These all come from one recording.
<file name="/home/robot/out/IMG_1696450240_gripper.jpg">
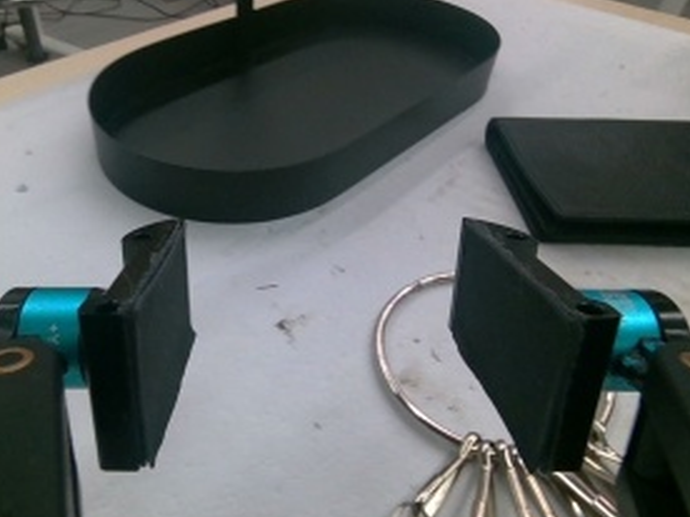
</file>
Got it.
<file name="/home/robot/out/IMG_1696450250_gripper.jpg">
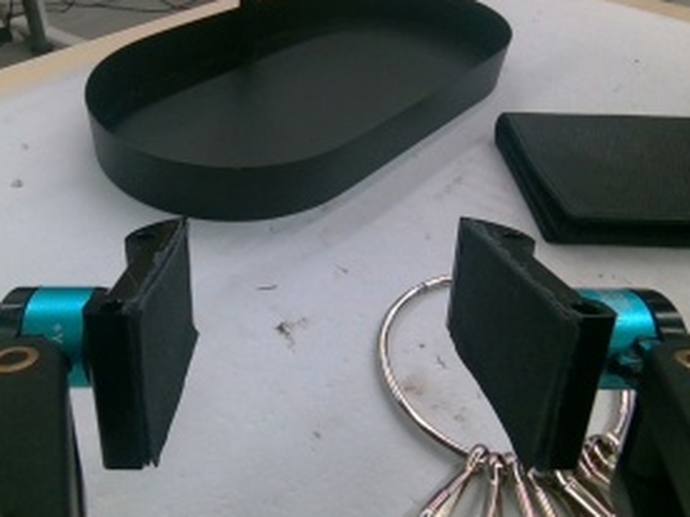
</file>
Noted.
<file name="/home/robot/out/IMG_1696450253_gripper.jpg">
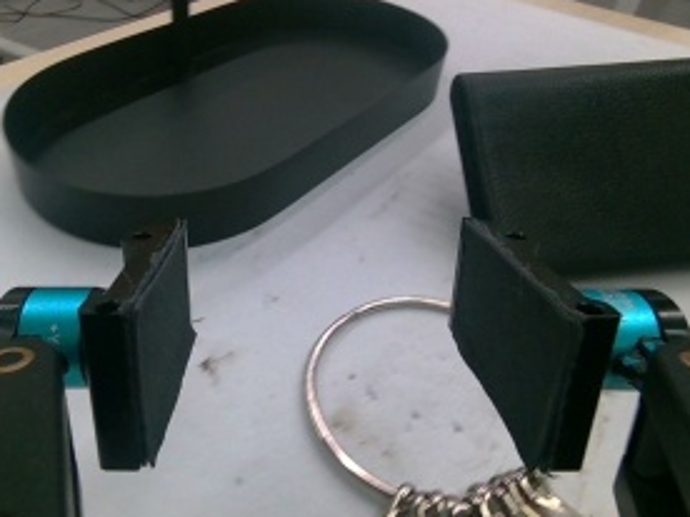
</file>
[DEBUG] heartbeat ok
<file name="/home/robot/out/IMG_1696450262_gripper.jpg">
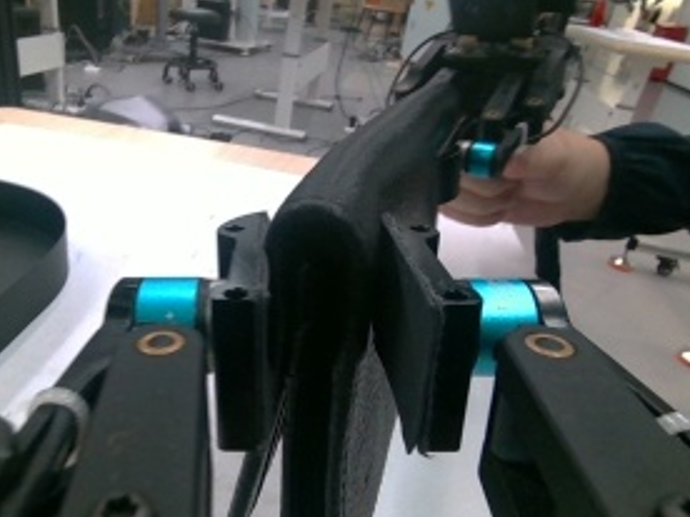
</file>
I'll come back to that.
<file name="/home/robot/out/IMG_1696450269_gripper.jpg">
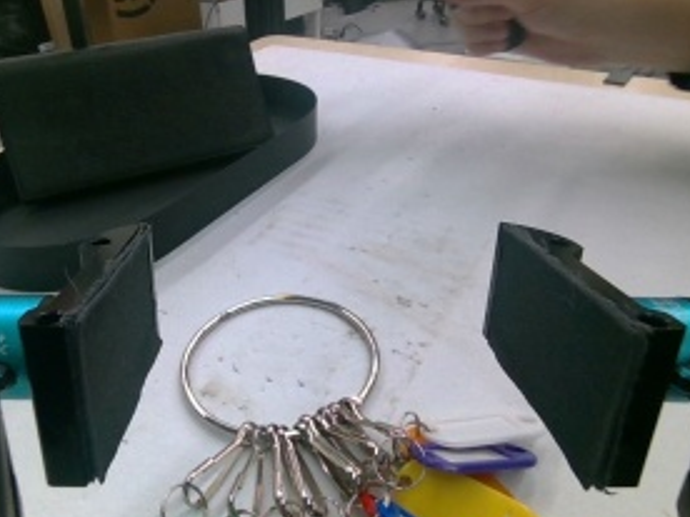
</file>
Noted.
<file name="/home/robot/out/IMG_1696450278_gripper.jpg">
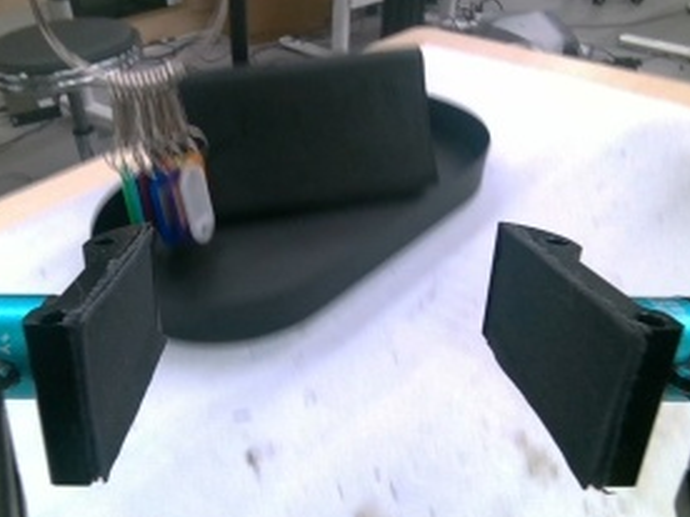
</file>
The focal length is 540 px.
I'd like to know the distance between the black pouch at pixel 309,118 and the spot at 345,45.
79.8 inches
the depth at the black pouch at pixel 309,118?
13.8 inches
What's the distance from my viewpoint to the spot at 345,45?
87.5 inches
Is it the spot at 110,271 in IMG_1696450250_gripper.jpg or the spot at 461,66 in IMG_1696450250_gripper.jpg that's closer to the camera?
the spot at 110,271 in IMG_1696450250_gripper.jpg
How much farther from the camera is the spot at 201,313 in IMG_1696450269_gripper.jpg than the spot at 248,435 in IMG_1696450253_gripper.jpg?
3.6 inches
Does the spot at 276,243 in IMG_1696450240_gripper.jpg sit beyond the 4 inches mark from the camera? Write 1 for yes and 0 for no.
1
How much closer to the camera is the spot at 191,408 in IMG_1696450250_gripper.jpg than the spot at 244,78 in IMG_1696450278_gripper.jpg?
6.4 inches
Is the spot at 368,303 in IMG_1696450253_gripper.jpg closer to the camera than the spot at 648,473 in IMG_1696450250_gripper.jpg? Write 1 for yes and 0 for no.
0
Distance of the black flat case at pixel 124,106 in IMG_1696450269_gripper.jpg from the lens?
14.2 inches
